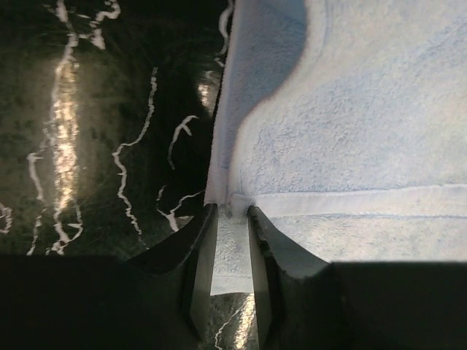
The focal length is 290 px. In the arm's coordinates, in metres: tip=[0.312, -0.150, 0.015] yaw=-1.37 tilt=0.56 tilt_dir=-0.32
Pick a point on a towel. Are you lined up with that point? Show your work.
Towel: at (341, 125)
Going straight down, the gripper lands at: (227, 209)
Error right in the image ≈ 0.060 m
Error up in the image ≈ 0.044 m
Image right, in the arm's axes = (cos(yaw), sin(yaw)) = (cos(-1.37), sin(-1.37)) = (0.199, -0.980)
Image up, in the arm's axes = (-sin(yaw), cos(yaw)) = (0.980, 0.199)
Move = error right * image right + error up * image up = 0.060 * (0.199, -0.980) + 0.044 * (0.980, 0.199) = (0.055, -0.050) m
Target = tip + move = (0.312, -0.150) + (0.055, -0.050) = (0.367, -0.200) m
Length of the move = sqrt(0.055^2 + (-0.050)^2) = 0.074 m
Lined up (within 0.02 m)? 0.074 >= 0.02, so no
